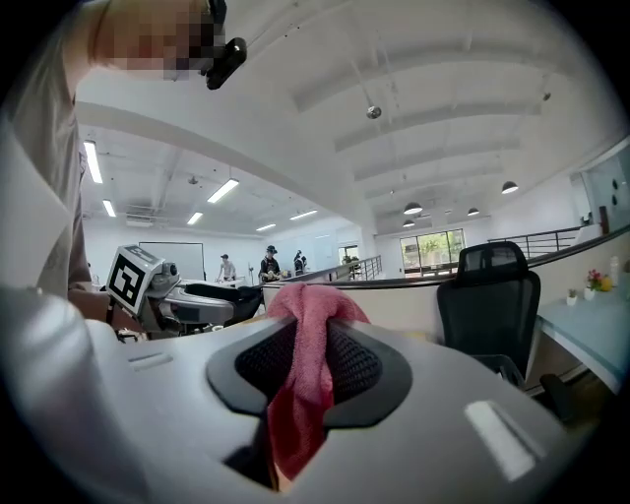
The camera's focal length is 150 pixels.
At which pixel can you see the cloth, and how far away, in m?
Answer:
(305, 365), 0.09 meters
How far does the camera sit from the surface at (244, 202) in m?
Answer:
4.97
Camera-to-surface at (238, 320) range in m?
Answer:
1.18
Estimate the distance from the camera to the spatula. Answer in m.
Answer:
Can't see any spatula.
